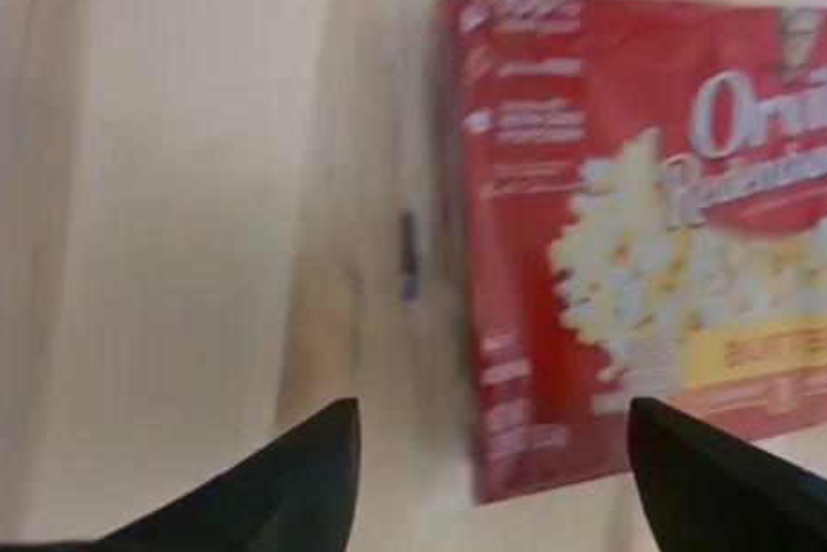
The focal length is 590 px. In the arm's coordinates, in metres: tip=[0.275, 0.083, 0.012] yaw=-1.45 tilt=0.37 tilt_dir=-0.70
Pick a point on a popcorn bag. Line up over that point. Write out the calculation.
Popcorn bag: at (736, 168)
Spot straight below the gripper: (485, 406)
Error right in the picture ~ 0.059 m
Error up in the picture ~ 0.049 m
Picture right, in the arm's axes = (cos(yaw), sin(yaw)) = (cos(-1.45), sin(-1.45)) = (0.121, -0.993)
Picture up, in the arm's axes = (-sin(yaw), cos(yaw)) = (0.993, 0.121)
Move = error right * picture right + error up * picture up = 0.059 * (0.121, -0.993) + 0.049 * (0.993, 0.121) = (0.056, -0.053) m
New position = tip + move = (0.275, 0.083) + (0.056, -0.053) = (0.331, 0.030) m
Distance to move = sqrt(0.056**2 + (-0.053)**2) = 0.077 m
Lined up before moving (within 0.02 m)? 0.077 >= 0.02, so no
